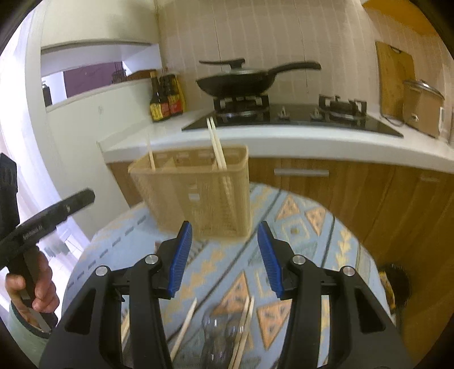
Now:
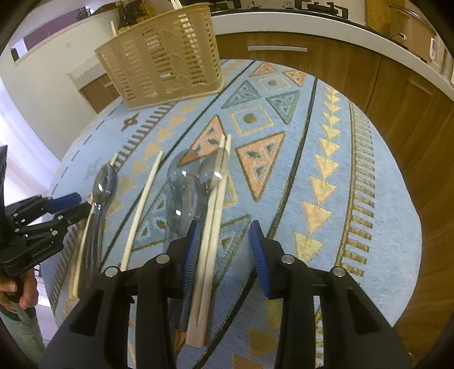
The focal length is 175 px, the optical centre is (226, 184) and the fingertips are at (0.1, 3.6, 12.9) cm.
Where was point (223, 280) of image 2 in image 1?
out of view
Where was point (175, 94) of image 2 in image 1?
[206, 233]
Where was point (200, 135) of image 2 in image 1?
[229, 291]
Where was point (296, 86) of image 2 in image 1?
[314, 236]
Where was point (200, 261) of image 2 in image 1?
out of view
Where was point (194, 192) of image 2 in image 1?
[223, 343]
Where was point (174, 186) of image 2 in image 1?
[208, 335]
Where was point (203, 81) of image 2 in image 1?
[233, 228]
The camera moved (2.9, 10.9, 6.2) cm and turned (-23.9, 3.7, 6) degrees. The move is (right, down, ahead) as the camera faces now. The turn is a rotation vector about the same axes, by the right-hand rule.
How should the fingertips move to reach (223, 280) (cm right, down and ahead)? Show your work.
In image 1: out of view, so can't triangulate
Estimated depth ≈ 11.7 cm
Right of the camera ≈ -0.2 cm
Down from the camera ≈ 7.2 cm
From the fingertips = (right, down, depth) − fingertips = (-0.2, 7.2, 11.7) − (0.1, 3.6, 12.9) = (-0.3, 3.6, -1.2) cm
Would closing now pinch that exact spot? no
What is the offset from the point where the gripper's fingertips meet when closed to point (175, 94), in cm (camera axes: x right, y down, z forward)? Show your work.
In image 1: (206, 233)
Lens distortion: too large to triangulate
Estimated depth ≈ 24.1 cm
Right of the camera ≈ -7.9 cm
Down from the camera ≈ -14.2 cm
From the fingertips = (right, down, depth) − fingertips = (-7.9, -14.2, 24.1) − (0.1, 3.6, 12.9) = (-8.0, -17.8, 11.2) cm
Would closing now pinch that exact spot? no
